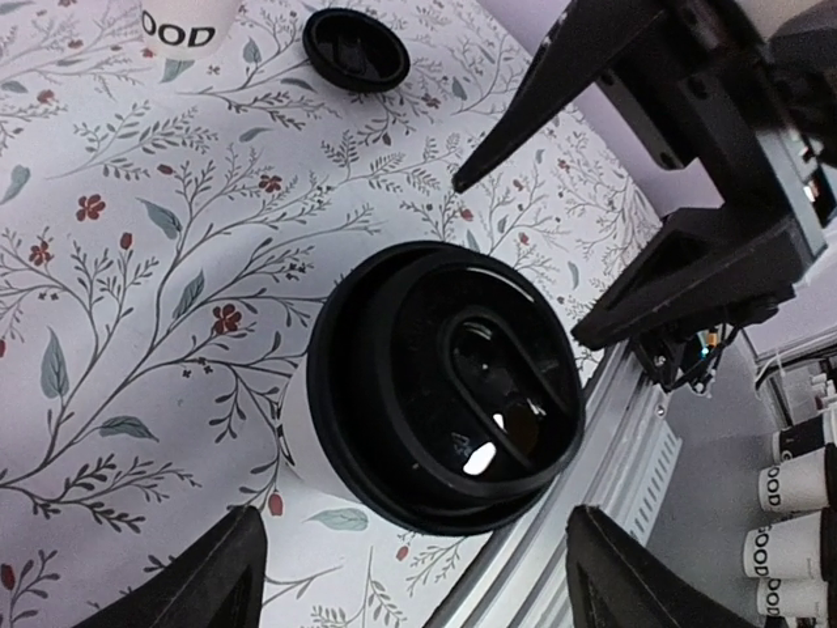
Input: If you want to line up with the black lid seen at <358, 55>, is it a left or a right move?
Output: Easy: left.
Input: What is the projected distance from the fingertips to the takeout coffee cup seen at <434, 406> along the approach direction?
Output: Roughly 0.9 in ahead of the tips.
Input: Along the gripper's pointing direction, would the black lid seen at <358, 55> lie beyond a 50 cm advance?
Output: no
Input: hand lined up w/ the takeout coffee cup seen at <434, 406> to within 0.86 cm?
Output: no
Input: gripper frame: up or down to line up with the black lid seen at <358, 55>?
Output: You'd move up.
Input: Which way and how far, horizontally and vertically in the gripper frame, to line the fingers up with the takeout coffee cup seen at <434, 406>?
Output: Shift 0.2 in right and 0.8 in up.
